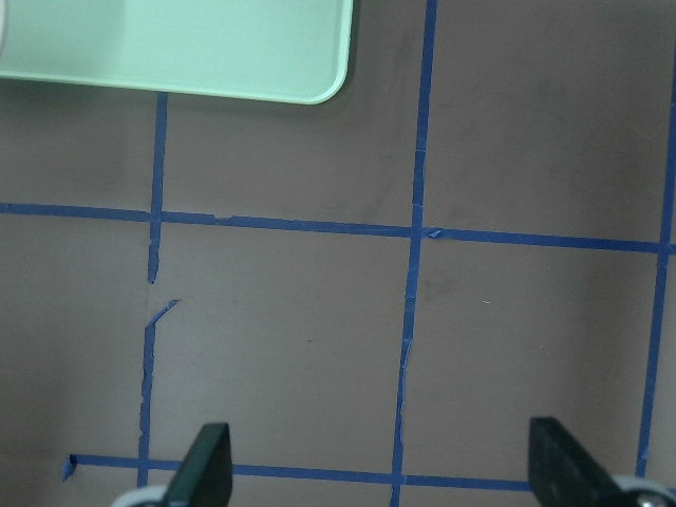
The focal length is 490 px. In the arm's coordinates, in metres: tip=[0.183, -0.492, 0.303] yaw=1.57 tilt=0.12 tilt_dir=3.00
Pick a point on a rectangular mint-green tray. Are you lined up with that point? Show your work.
Rectangular mint-green tray: pixel (264, 50)
Spot straight below the gripper: (351, 321)
Error right in the picture ≈ -0.073 m
Error up in the picture ≈ 0.252 m
Picture right, in the arm's axes = (cos(yaw), sin(yaw)) = (cos(1.57), sin(1.57)) = (0.001, 1.000)
Picture up, in the arm's axes = (-sin(yaw), cos(yaw)) = (-1.000, 0.001)
Move = error right * picture right + error up * picture up = -0.073 * (0.001, 1.000) + 0.252 * (-1.000, 0.001) = (-0.252, -0.073) m
Target = tip + move = (0.183, -0.492) + (-0.252, -0.073) = (-0.069, -0.565) m
Distance to move = sqrt((-0.252)^2 + (-0.073)^2) = 0.262 m
Lined up (within 0.02 m)? 0.262 >= 0.02, so no
